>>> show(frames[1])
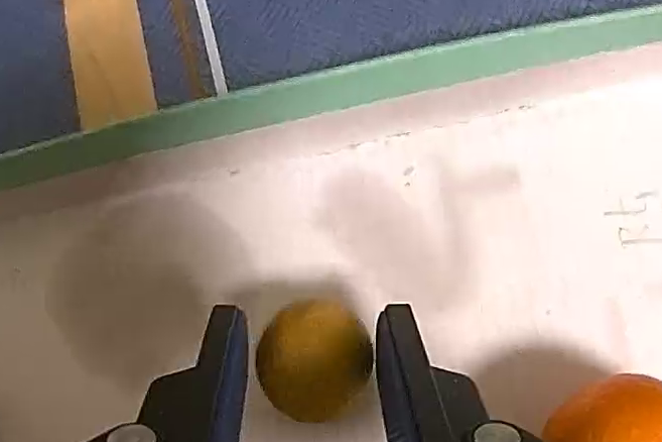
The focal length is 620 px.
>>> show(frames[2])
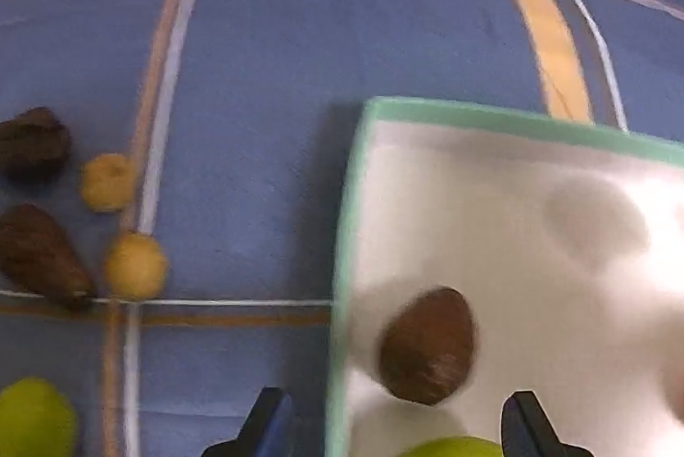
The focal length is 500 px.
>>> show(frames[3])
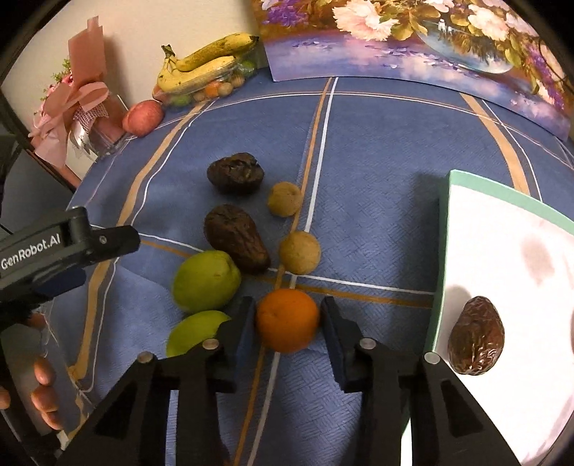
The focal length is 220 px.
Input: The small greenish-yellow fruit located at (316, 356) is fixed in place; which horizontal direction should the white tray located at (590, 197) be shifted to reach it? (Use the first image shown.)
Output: left
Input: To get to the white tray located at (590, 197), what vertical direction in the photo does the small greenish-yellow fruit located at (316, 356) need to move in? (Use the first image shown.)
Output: up
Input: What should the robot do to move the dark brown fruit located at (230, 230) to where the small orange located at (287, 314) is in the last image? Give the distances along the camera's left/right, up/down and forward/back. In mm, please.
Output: 36mm to the right, 43mm down, 35mm back
